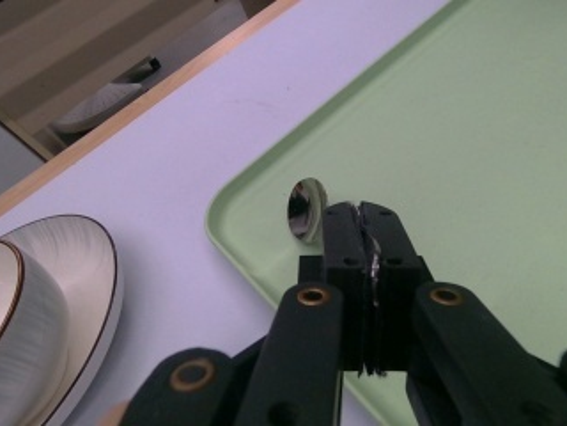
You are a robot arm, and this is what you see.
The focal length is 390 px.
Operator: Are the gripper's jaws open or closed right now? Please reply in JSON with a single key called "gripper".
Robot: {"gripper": "closed"}
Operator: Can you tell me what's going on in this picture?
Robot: A black gripper is positioned over a light green tray, with a shiny metal spoon at its tip and some pale dishes with dark rims off to the left.
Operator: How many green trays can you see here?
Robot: There is one green tray.
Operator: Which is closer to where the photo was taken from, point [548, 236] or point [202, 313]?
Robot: Point [548, 236].
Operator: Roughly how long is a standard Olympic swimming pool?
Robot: An Olympic swimming pool is 50 metres long.
